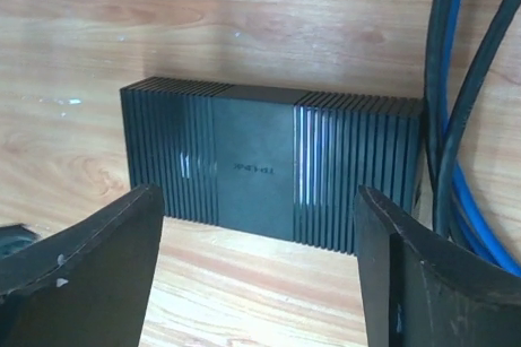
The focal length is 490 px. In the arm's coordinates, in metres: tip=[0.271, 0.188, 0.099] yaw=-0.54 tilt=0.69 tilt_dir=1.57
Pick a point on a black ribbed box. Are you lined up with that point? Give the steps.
Black ribbed box: pixel (260, 155)
Where the gripper would land if lowered straight down: (313, 142)
Error right in the picture ≈ -0.023 m
Error up in the picture ≈ -0.008 m
Picture right, in the arm's axes = (cos(yaw), sin(yaw)) = (cos(-0.54), sin(-0.54)) = (0.858, -0.514)
Picture up, in the arm's axes = (-sin(yaw), cos(yaw)) = (0.514, 0.858)
Move = error right · picture right + error up · picture up = -0.023 · (0.858, -0.514) + (-0.008) · (0.514, 0.858) = (-0.024, 0.005) m
New position = tip + move = (0.271, 0.188) + (-0.024, 0.005) = (0.247, 0.193) m
Length of the move = √((-0.024)² + 0.005²) = 0.025 m
Lined up (within 0.02 m)? 0.025 ≥ 0.02, so no
